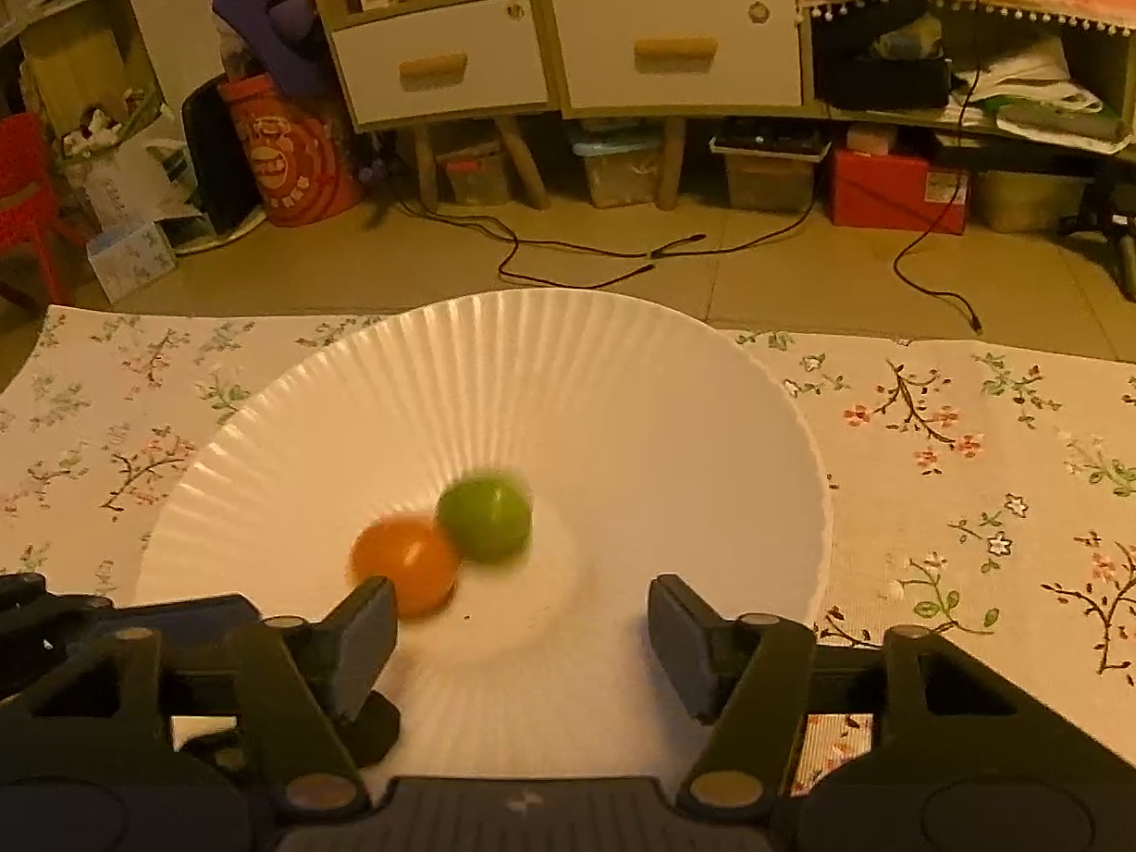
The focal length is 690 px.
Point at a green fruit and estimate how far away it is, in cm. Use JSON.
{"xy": [483, 512], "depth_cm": 20.7}
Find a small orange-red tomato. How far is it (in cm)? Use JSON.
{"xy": [406, 550], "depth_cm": 19.9}
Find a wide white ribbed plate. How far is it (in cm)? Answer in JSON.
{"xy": [658, 454], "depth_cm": 21.8}
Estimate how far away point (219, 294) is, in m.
1.208
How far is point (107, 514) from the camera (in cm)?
28.1
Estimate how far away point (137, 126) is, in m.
1.323
